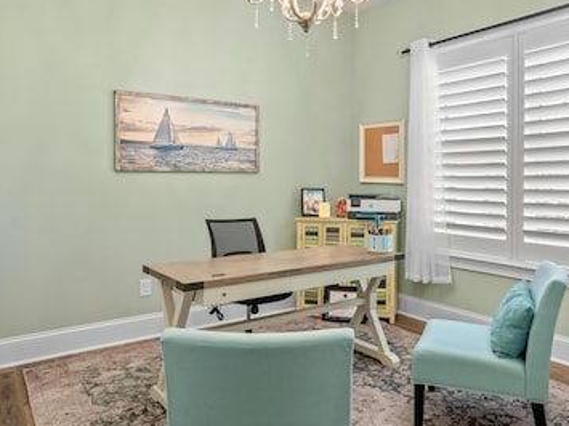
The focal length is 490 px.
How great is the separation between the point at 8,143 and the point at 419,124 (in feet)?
9.94

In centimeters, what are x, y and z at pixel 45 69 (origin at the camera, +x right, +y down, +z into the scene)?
(-163, -101, 354)

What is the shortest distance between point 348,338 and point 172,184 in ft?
9.14

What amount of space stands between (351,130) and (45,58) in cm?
276

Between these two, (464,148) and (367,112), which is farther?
(367,112)

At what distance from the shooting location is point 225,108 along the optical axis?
424 centimetres

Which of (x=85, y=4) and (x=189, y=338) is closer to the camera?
(x=189, y=338)

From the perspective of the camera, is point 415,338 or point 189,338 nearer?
point 189,338

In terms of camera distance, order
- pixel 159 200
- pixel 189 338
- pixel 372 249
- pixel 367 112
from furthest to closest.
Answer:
pixel 367 112
pixel 159 200
pixel 372 249
pixel 189 338

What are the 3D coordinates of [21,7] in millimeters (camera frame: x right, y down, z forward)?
(-1748, -1397, 3431)

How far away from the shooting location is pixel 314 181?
15.8 feet

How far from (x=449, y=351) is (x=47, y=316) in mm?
2759

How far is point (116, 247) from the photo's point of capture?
12.8 feet

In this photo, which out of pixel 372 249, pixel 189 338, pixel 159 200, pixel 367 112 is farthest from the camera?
pixel 367 112

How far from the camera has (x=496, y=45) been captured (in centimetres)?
351

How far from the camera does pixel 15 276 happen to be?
354 centimetres

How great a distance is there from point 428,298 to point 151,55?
10.1 feet

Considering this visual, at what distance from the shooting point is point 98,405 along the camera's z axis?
291cm

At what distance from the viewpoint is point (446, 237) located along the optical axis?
13.0 feet

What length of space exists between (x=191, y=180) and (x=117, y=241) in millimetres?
730

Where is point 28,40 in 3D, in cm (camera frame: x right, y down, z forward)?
(-172, -118, 347)

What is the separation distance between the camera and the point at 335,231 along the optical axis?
14.5 feet

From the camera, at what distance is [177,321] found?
2746 millimetres
